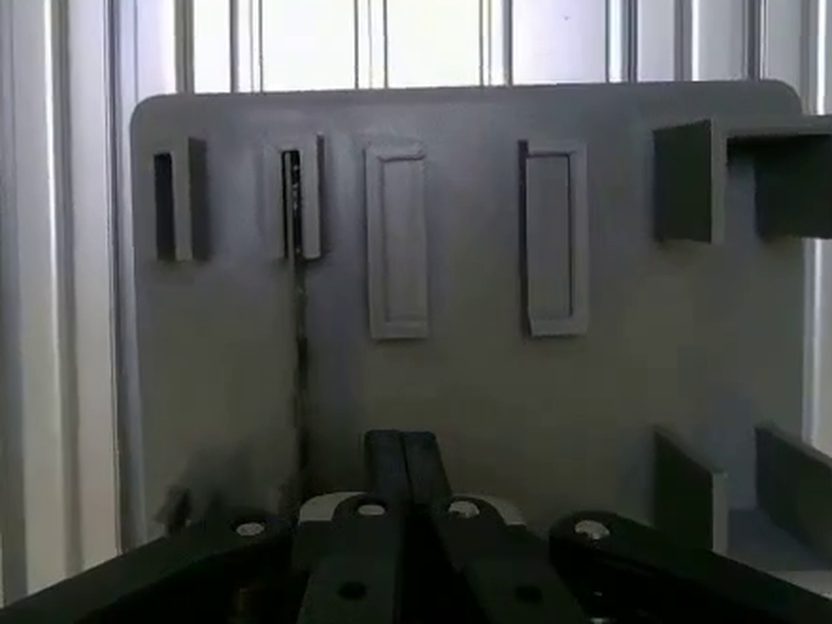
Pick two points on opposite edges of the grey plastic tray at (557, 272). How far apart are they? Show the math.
Real size ≈ 20.7 cm
Opposite edges: (138, 328), (802, 328)
Size in the image = 802 - 138 = 664 px
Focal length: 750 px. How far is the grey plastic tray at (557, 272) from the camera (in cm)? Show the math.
Distance from the camera = focal length · real size / size in the image = 750 · 20.7 / 664 = 23.4 cm
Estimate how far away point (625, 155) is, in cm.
22.7
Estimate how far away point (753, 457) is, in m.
0.23
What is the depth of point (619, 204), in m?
0.23
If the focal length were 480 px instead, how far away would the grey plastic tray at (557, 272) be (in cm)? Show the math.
Distance from the camera = focal length · real size / size in the image = 480 · 20.7 / 664 = 15.0 cm
